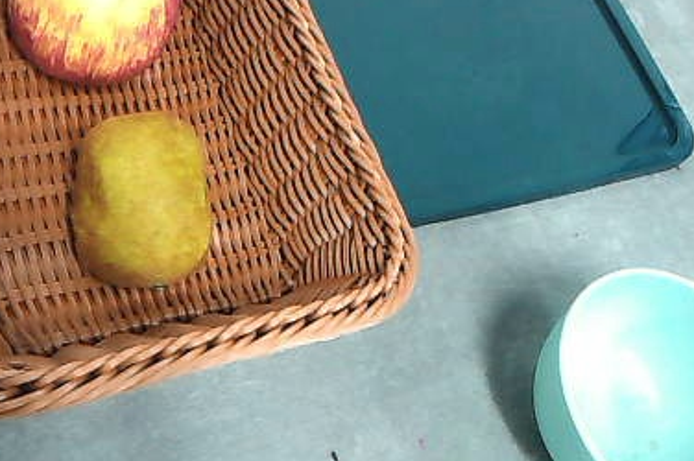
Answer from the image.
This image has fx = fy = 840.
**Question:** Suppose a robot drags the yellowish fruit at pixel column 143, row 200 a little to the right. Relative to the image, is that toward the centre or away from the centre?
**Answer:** toward the centre

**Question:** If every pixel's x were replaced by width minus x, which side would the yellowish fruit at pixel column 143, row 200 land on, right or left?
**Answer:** right

